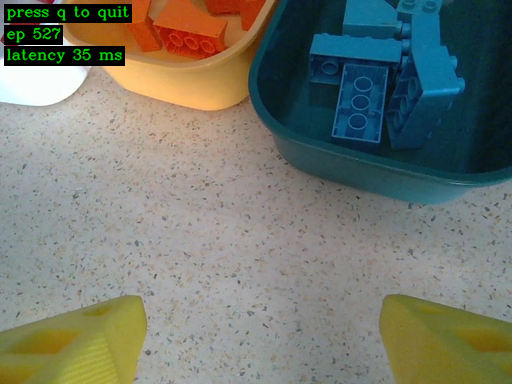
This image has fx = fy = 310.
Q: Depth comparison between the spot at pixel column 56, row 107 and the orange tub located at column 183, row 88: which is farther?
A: the spot at pixel column 56, row 107
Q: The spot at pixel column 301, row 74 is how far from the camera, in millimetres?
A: 255 mm
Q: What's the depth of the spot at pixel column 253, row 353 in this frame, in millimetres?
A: 192 mm
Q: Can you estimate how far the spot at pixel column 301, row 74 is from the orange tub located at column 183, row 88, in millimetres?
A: 98 mm
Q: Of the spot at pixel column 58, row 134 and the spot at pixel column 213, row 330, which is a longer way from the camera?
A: the spot at pixel column 58, row 134
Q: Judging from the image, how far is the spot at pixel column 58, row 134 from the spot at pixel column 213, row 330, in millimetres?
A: 220 mm
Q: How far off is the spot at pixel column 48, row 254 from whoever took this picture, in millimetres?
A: 236 mm
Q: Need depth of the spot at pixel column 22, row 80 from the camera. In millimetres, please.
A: 249 mm
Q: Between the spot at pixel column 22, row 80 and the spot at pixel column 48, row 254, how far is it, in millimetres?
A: 141 mm
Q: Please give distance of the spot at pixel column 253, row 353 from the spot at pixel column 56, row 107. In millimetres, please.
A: 277 mm
